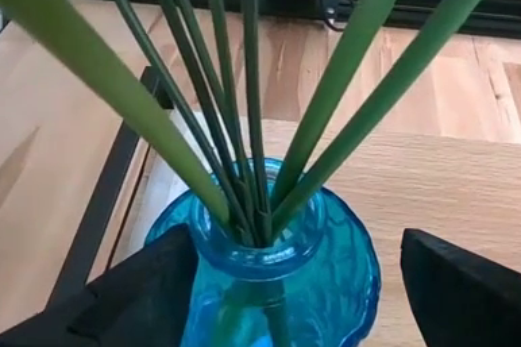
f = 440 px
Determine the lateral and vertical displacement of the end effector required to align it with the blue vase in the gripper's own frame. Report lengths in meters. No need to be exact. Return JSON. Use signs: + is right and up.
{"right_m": -0.01, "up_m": -0.01}
